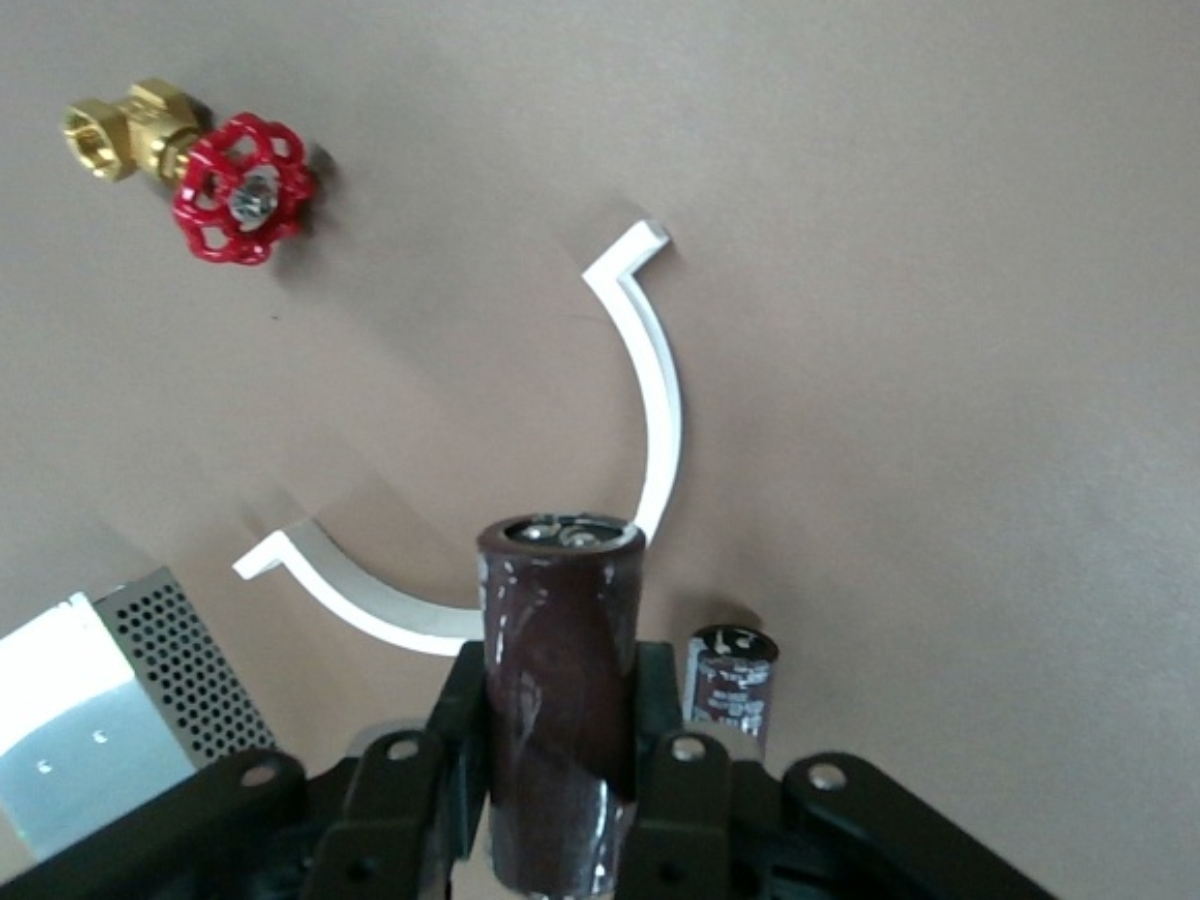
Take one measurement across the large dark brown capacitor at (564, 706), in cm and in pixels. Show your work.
Physical size ≈ 2.5 cm
Edge pixels: (491, 706), (632, 706)
Size in pixels = 632 − 491 = 141 px
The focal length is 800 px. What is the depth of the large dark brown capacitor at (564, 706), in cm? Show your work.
Depth = focal length × physical size / size in pixels = 800 × 2.5 / 141 = 14.2 cm
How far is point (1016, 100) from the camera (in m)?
0.239
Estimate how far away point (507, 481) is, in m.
0.295
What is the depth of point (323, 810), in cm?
11.2
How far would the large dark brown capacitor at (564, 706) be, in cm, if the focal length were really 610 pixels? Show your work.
Depth = focal length × physical size / size in pixels = 610 × 2.5 / 141 = 10.8 cm
